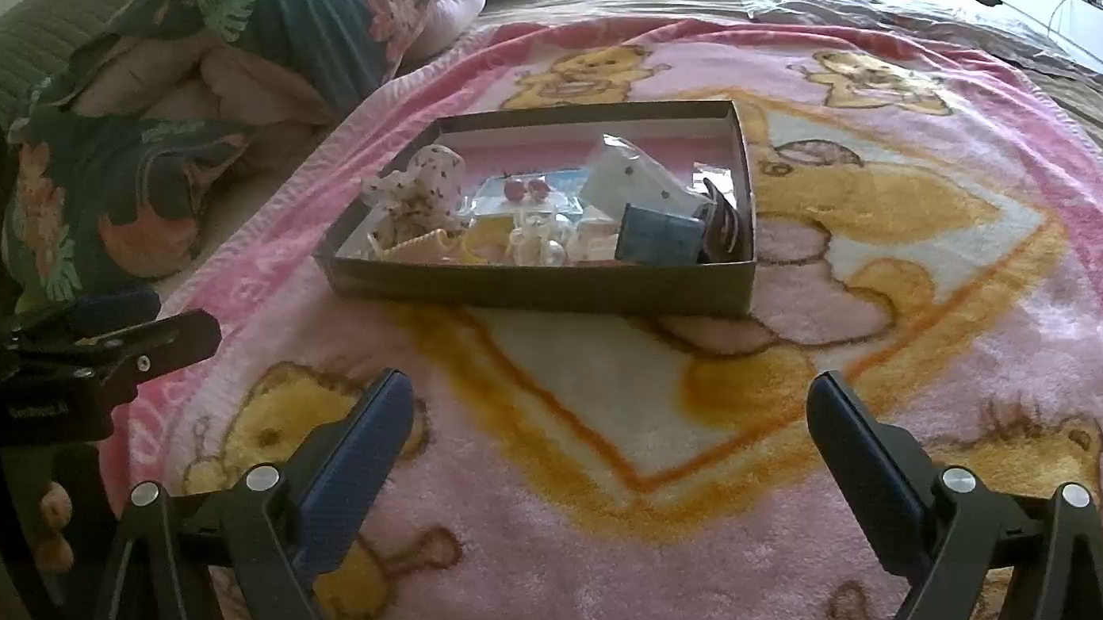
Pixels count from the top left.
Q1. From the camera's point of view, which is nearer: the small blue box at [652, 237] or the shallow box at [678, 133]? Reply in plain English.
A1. Of the small blue box at [652, 237] and the shallow box at [678, 133], the shallower in depth is the small blue box.

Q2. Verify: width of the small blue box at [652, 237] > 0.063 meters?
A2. No.

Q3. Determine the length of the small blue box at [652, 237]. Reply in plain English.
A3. The length of the small blue box at [652, 237] is about 0.045 meters.

